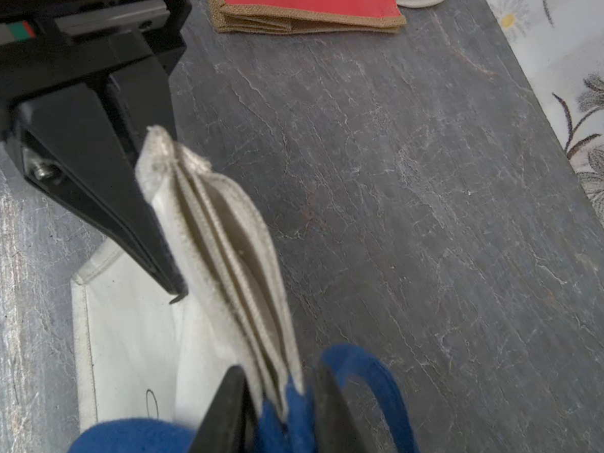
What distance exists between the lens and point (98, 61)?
0.331 ft

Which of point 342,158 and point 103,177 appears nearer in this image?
point 103,177

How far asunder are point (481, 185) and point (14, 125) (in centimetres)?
47.1

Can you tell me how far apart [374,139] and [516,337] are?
0.836 feet

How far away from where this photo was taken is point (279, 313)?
0.099m

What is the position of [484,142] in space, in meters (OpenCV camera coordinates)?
(0.241, -0.106, 0.471)

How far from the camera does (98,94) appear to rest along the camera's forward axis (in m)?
0.107

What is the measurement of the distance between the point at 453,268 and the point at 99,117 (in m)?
0.385

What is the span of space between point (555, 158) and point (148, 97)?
0.572 metres

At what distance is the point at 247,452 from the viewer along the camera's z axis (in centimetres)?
8.5

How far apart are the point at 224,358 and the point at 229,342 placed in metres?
0.013

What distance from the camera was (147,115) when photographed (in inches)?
4.49

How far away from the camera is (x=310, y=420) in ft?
0.282

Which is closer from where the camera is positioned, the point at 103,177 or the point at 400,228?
the point at 103,177

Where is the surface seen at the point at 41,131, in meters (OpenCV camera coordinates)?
(-0.076, -0.026, 0.092)

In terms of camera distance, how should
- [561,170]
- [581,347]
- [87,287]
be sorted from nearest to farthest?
[87,287]
[581,347]
[561,170]

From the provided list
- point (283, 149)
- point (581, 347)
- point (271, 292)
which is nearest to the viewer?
point (271, 292)

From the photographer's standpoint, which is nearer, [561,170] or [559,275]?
[559,275]

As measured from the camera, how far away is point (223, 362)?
0.108m

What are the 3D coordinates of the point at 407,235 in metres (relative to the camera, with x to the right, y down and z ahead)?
(0.114, 0.007, 0.391)

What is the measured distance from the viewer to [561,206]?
487mm

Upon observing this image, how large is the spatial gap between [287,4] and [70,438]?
434 mm

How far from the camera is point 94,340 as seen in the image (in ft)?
0.838
